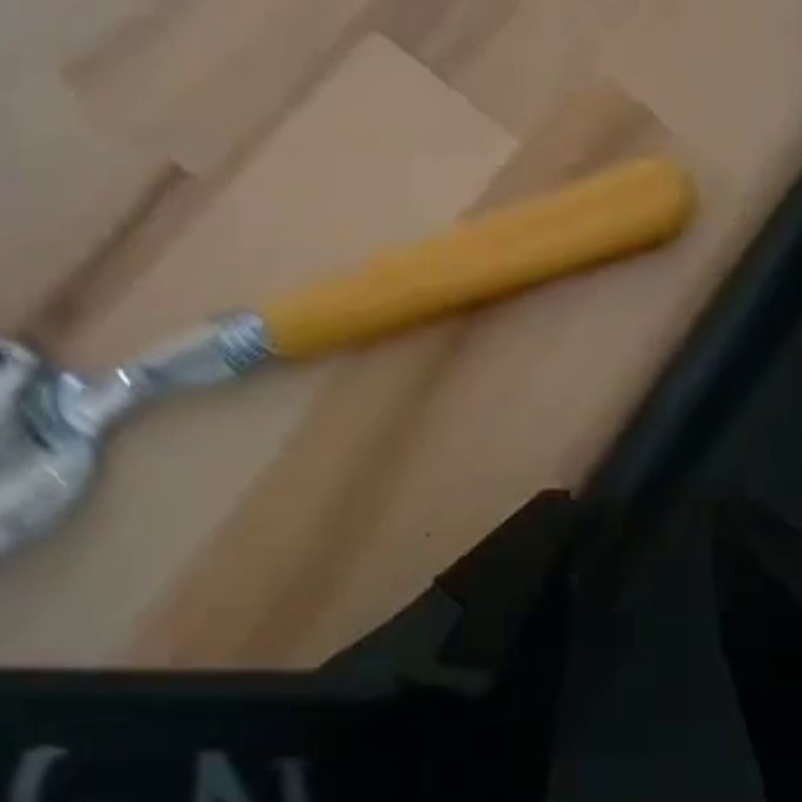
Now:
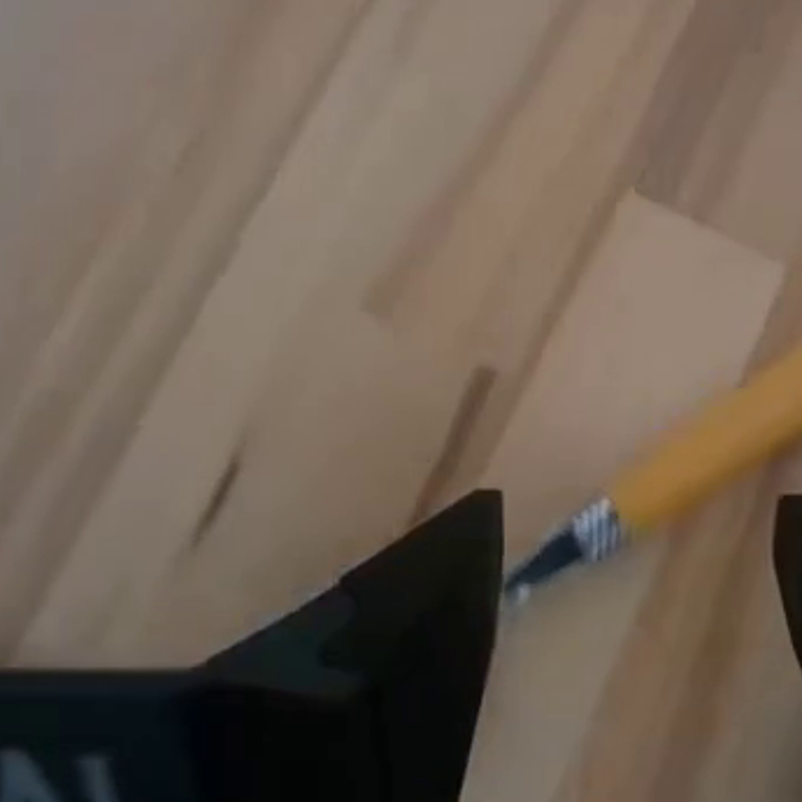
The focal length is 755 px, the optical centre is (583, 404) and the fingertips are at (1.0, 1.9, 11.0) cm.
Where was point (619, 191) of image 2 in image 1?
[363, 30]
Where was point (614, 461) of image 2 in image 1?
[297, 285]
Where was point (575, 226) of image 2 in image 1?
[308, 51]
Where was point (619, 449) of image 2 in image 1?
[306, 275]
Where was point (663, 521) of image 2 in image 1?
[329, 353]
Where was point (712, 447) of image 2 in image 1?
[396, 286]
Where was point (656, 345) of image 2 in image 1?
[367, 183]
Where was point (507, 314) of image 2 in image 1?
[215, 120]
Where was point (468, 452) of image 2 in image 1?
[137, 242]
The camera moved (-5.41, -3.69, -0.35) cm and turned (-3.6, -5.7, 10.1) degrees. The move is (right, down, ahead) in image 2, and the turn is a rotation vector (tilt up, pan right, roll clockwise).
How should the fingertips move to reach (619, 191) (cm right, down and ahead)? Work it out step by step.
In image 1: (363, 30)
Lens distortion: small
Without the rotation = (363, 30) rotated by (3.6, 5.7, -10.1) degrees = (371, 19)
Disparity in x = 371 - 619 = -248 px
Pixels from centre = 371 - 583 = -212 px
Depth = (focal length × move right - pixels from centre × move ahead) / disparity = (755 × (-5.41) - (-212) × (-0.35)) / (-248) = (-4084.55 - 74.2) / (-248) = -4158.75 / (-248) = 16.8 cm
Right of the camera = (x - centre x) × depth / focal length = (619 - 583) × 16.8 / 755 = 0.8 cm
Down from the camera = (y - centre y) × depth / focal length = (191 - 404) × 16.8 / 755 = -4.7 cm
From the fingertips = (right, down, depth) - fingertips = (0.8, -4.7, 16.8) - (1.0, 1.9, 11.0) = (-0.2, -6.6, 5.8) cm
Between the fingers? no
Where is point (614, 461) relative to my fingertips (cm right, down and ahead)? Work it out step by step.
In image 1: (297, 285)
Lens distortion: small
Without the rotation = (297, 285) rotated by (3.6, 5.7, -10.1) degrees = (357, 285)
Disparity in x = 357 - 614 = -257 px
Pixels from centre = 357 - 583 = -226 px
Depth = (focal length × move right - pixels from centre × move ahead) / disparity = (755 × (-5.41) - (-226) × (-0.35)) / (-257) = (-4084.55 - 79.1) / (-257) = -4163.65 / (-257) = 16.2 cm
Right of the camera = (x - centre x) × depth / focal length = (614 - 583) × 16.2 / 755 = 0.7 cm
Down from the camera = (y - centre y) × depth / focal length = (461 - 404) × 16.2 / 755 = 1.2 cm
From the fingertips = (right, down, depth) - fingertips = (0.7, 1.2, 16.2) - (1.0, 1.9, 11.0) = (-0.3, -0.7, 5.2) cm
Between the fingers? no
